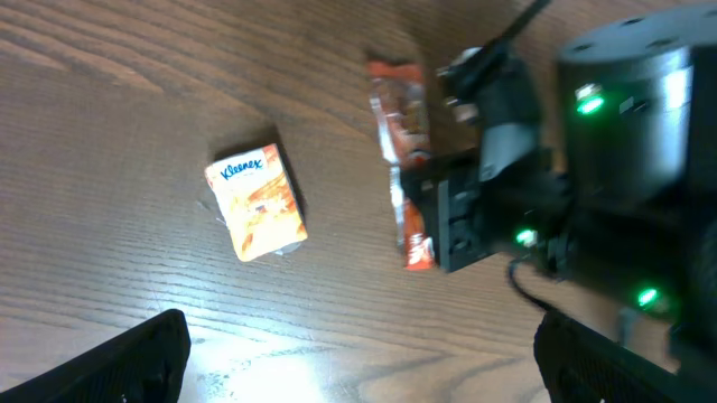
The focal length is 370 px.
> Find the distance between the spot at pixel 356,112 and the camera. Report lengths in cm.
The spot at pixel 356,112 has a depth from the camera of 30.6 cm.
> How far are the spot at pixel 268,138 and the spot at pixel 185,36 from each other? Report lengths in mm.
The estimated distance from the spot at pixel 185,36 to the spot at pixel 268,138 is 94 mm.
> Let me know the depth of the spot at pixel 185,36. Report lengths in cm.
The spot at pixel 185,36 sits 26.8 cm from the camera.
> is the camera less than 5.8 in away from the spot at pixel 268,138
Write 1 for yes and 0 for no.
0
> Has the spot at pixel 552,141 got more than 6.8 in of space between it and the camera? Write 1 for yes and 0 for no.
1
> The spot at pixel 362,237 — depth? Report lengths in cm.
The spot at pixel 362,237 is at a depth of 31.6 cm.
